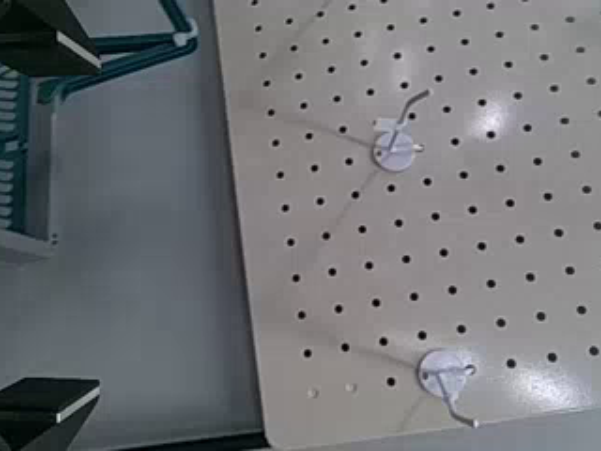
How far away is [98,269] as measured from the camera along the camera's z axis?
374 mm

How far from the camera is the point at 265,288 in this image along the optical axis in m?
0.323

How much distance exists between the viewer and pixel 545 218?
30.8 centimetres

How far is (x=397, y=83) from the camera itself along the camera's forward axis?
34.5 centimetres

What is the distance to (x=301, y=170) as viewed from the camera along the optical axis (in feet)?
1.114

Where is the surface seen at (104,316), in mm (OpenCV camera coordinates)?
(-177, 82, 364)

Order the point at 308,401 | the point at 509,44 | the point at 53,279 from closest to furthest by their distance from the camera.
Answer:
the point at 308,401, the point at 509,44, the point at 53,279

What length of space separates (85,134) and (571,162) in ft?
1.433

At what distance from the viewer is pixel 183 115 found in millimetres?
395

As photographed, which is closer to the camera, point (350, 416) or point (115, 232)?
point (350, 416)

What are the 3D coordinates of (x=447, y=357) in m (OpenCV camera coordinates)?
(0.107, 0.097, 0.294)

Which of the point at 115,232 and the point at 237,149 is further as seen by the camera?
the point at 115,232

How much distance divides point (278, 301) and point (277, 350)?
37 millimetres

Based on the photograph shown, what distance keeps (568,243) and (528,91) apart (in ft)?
0.417

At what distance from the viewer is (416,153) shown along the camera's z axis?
0.331 m

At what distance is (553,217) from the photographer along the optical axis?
308mm

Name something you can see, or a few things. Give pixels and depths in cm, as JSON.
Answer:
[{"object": "crate", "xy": [4, 151], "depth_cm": 29.0}]

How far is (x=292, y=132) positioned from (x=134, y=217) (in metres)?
0.168
